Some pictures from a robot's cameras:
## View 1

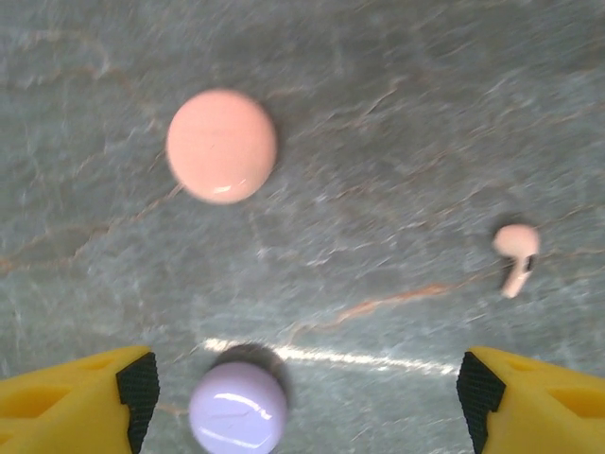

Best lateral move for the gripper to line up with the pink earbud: right.
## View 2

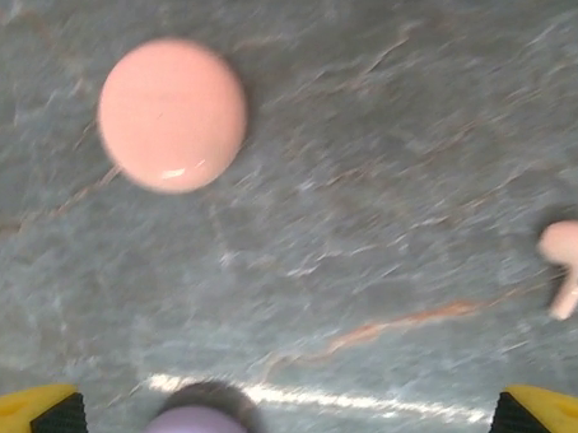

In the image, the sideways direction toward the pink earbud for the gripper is right.
